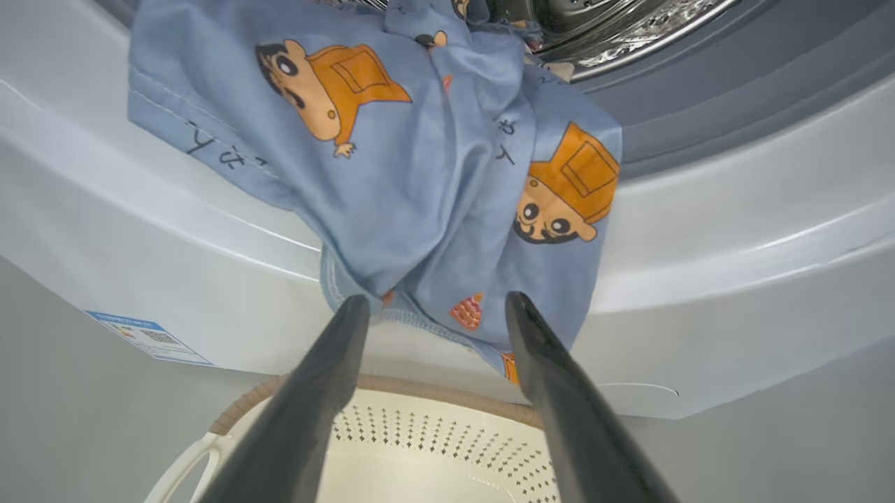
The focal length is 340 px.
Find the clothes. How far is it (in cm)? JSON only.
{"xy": [419, 154], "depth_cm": 11.3}
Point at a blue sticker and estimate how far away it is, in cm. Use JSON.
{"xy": [151, 339], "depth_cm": 28.6}
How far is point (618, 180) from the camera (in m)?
0.146
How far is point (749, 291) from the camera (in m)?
0.169
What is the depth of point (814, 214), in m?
0.143
